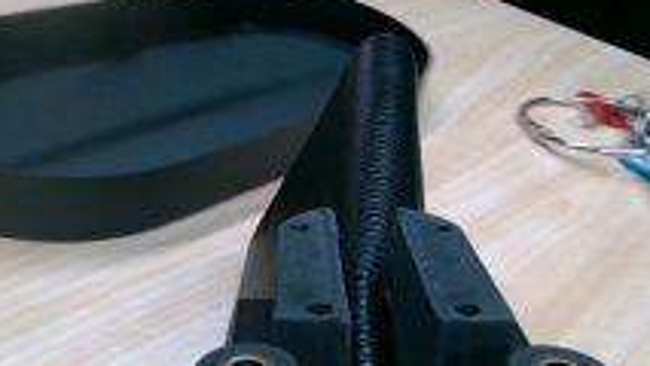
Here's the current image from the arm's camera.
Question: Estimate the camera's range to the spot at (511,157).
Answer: roughly 37.7 cm

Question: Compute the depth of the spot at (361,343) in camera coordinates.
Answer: roughly 10.2 cm

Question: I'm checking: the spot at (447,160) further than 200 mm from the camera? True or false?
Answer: true

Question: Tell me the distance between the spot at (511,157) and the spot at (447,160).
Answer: roughly 4.3 cm

